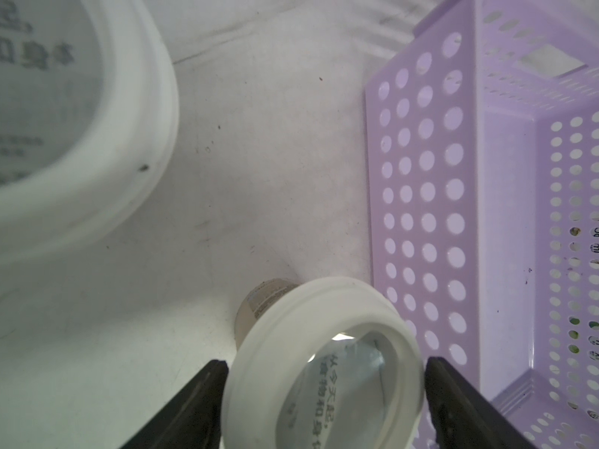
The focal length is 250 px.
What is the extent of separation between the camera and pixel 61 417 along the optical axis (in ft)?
0.361

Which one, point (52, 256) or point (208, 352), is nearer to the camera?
point (52, 256)

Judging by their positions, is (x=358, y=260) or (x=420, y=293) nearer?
(x=420, y=293)

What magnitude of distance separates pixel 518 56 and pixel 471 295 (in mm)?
143

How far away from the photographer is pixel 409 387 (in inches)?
3.44

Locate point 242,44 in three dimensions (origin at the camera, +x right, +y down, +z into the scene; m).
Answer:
(-0.028, -0.086, 0.131)

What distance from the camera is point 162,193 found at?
12.0 centimetres

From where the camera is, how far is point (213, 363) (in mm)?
91

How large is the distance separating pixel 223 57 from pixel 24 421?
0.541 feet

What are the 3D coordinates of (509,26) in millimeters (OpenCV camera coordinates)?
(103, -91, 116)

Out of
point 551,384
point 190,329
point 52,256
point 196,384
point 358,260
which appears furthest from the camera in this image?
point 551,384

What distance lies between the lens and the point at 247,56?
0.132 meters

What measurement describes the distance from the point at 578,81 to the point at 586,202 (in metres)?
0.108

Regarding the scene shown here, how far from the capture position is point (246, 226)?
5.38 inches

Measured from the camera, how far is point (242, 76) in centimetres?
13.2

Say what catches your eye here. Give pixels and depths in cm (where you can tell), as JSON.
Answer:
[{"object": "desk", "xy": [259, 175], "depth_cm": 13.8}, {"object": "basket", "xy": [416, 176], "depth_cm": 12.7}, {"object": "yogurt cup", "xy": [321, 311]}]

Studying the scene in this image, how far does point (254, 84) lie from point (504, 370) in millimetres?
343

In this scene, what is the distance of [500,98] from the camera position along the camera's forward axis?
7.98 inches
